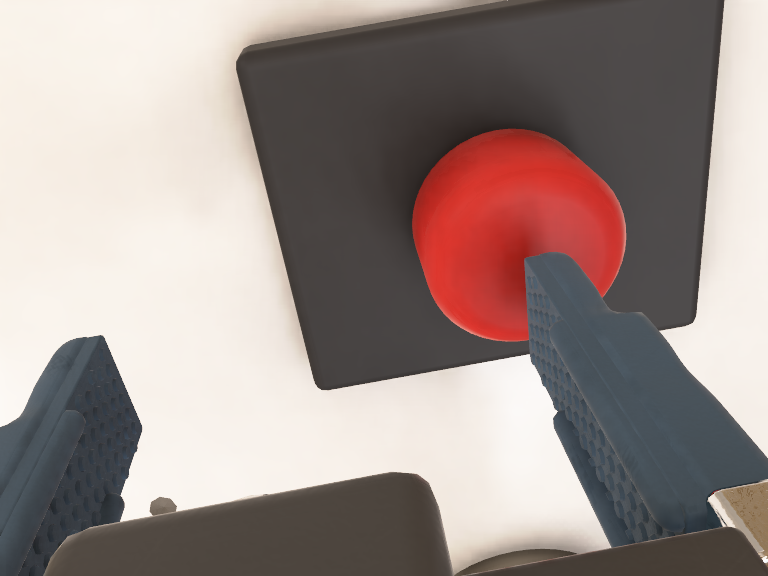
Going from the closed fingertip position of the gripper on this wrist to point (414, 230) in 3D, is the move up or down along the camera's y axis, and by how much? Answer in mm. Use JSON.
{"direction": "up", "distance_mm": 29}

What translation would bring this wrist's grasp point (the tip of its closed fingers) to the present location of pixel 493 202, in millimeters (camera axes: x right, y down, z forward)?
(39, -33, 1)

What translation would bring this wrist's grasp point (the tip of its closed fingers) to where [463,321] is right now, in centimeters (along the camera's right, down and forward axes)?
(3.4, -0.5, 1.7)

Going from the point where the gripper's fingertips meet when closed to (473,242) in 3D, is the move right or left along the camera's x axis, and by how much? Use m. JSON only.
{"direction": "right", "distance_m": 0.035}

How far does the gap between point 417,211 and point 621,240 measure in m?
0.053

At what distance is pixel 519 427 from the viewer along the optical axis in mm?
261

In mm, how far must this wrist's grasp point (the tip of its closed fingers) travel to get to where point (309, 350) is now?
60

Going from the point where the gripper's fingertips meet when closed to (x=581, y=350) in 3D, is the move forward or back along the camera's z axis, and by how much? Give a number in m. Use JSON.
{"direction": "back", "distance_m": 0.039}

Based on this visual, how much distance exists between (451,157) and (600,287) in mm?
51

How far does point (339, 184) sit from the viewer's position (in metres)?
0.189

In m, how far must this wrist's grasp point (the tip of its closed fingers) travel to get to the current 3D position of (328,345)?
0.057

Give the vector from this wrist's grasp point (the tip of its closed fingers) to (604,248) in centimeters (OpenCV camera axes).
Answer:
(6.8, -2.3, 0.8)

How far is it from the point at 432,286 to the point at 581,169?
0.046 meters

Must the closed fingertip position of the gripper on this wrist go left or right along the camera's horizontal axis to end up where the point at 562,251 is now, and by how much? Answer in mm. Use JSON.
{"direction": "right", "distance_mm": 57}

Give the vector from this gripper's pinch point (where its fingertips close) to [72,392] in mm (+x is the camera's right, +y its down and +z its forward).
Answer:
(-47, 7, -26)

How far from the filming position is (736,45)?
0.199 m

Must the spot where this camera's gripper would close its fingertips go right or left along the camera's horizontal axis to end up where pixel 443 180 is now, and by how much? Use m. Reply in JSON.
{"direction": "right", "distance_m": 0.029}

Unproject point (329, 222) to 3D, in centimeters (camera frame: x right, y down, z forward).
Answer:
(-1.6, -1.9, 19.4)

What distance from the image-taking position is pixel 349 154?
185 mm

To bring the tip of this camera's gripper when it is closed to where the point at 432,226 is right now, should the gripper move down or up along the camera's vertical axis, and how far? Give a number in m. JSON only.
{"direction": "up", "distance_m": 0.029}
